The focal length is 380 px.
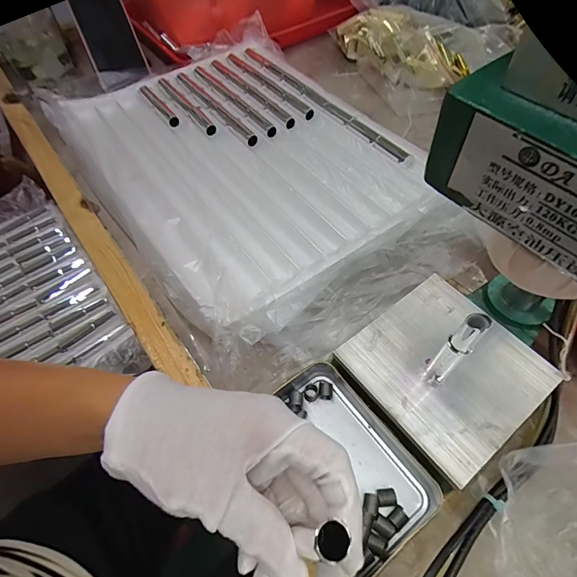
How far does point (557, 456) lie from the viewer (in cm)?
26.4

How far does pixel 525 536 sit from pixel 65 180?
22.07 inches

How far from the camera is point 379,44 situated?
588mm

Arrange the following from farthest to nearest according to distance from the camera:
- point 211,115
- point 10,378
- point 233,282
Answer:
1. point 211,115
2. point 233,282
3. point 10,378

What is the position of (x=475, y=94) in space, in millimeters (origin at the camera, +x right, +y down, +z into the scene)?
(56, -58, 113)

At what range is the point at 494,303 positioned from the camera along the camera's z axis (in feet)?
1.080

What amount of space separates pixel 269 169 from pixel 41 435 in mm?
347

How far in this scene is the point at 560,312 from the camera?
0.301 m

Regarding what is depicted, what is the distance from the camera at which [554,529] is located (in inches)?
10.11

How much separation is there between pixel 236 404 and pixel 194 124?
416 mm

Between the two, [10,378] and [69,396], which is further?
[10,378]

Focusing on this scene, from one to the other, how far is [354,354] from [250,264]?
0.420 ft

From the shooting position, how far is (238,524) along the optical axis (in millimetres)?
169

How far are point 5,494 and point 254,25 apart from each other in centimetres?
76.4

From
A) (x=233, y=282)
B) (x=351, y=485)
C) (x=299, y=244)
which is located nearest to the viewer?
(x=351, y=485)

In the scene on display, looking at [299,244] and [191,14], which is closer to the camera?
[299,244]

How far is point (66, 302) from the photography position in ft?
1.787

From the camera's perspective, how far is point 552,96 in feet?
0.347

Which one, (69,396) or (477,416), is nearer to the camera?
(69,396)

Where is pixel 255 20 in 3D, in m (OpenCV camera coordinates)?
(-0.053, -0.423, 0.595)

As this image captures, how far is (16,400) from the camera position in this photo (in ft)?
0.791

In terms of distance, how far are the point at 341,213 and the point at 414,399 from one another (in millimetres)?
203

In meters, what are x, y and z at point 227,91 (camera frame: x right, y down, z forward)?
(-0.086, -0.276, 0.527)
